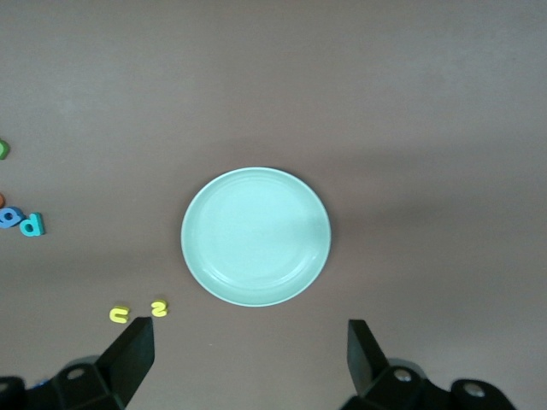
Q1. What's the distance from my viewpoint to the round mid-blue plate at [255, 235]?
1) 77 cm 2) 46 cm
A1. 2) 46 cm

